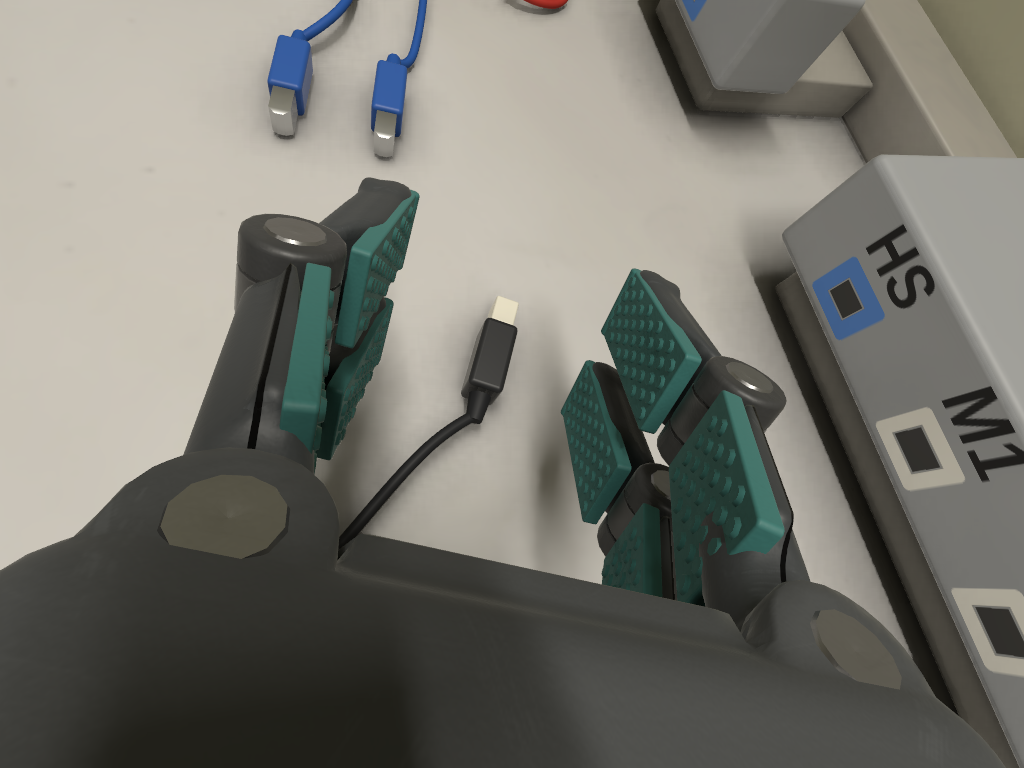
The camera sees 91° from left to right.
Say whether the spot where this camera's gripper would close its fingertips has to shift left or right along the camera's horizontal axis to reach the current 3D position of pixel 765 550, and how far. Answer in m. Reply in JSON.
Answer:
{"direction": "right", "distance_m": 0.035}

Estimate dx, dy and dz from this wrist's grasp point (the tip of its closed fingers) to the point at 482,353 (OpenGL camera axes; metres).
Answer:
(-0.007, 0.001, -0.052)

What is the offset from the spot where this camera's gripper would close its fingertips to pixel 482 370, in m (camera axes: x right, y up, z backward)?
(-0.007, -0.006, -0.050)

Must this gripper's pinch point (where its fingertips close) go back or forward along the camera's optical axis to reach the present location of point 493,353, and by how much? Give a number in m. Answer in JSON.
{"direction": "forward", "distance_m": 0.054}

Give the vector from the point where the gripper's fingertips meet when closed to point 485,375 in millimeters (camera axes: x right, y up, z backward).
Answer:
(-6, -7, -50)

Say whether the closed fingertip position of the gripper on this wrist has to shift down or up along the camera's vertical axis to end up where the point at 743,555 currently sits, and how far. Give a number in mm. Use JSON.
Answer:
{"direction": "down", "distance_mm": 32}

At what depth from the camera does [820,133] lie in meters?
0.318

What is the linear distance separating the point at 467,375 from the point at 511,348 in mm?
19

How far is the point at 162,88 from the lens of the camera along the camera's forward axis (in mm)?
202

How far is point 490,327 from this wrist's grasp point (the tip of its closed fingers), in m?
0.058

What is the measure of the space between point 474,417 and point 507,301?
0.047 meters

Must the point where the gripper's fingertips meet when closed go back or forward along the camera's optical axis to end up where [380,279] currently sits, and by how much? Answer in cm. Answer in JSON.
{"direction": "back", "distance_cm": 2.5}

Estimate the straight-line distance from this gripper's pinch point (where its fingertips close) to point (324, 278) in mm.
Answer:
61

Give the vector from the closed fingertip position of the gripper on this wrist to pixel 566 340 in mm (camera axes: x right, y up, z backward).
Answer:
(27, 8, -85)

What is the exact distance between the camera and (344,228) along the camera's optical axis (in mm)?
90

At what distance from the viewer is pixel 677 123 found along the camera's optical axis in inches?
11.14

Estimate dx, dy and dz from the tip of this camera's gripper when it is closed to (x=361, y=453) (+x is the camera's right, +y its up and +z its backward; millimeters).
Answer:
(-49, -34, -47)

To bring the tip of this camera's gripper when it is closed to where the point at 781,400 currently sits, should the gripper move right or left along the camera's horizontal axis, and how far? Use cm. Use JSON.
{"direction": "right", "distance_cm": 5.2}

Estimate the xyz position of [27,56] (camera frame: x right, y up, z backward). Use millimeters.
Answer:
(-183, 123, -191)

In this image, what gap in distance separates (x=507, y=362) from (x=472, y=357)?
0.049 ft
